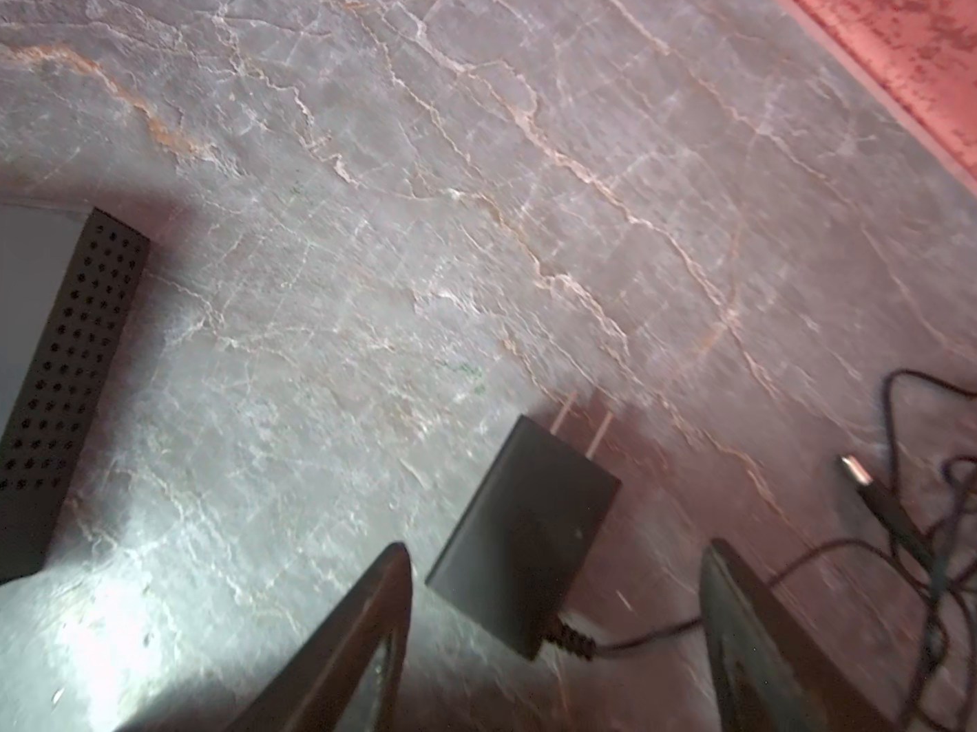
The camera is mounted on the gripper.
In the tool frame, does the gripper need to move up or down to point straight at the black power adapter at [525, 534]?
down
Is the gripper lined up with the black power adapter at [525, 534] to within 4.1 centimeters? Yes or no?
yes
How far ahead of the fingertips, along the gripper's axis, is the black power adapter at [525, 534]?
around 2.6 centimeters
